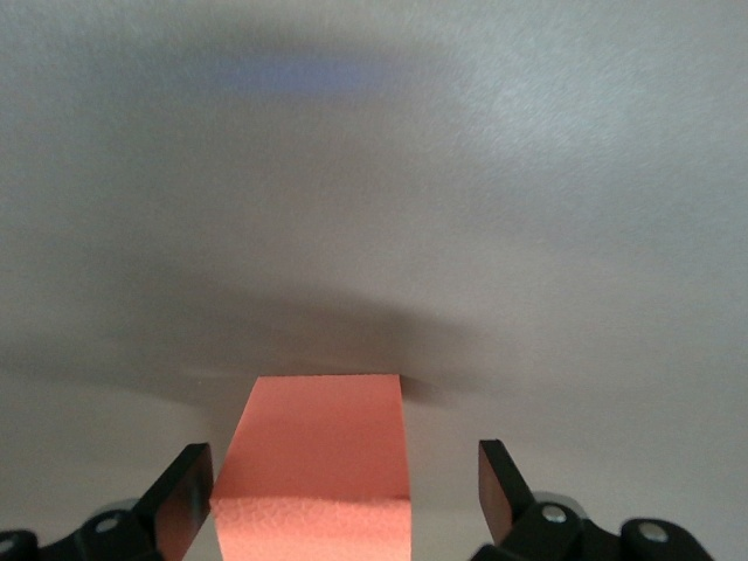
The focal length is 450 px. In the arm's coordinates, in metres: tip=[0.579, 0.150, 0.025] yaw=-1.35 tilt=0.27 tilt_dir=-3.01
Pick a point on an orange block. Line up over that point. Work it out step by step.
Orange block: pixel (312, 487)
Where the gripper would land: (347, 446)
Error right in the image ≈ -0.007 m
Error up in the image ≈ 0.009 m (measured parallel to the ground, though from here the point appears below the landing spot)
Image right, in the arm's axes = (cos(yaw), sin(yaw)) = (cos(-1.35), sin(-1.35)) = (0.219, -0.976)
Image up, in the arm's axes = (-sin(yaw), cos(yaw)) = (0.976, 0.219)
Move = error right · image right + error up · image up = -0.007 · (0.219, -0.976) + 0.009 · (0.976, 0.219) = (0.007, 0.009) m
Goal = tip + move = (0.579, 0.150) + (0.007, 0.009) = (0.586, 0.159) m
Distance to move = √(0.007² + 0.009²) = 0.011 m
Already lined up (within 0.02 m)? 0.011 < 0.02, so yes
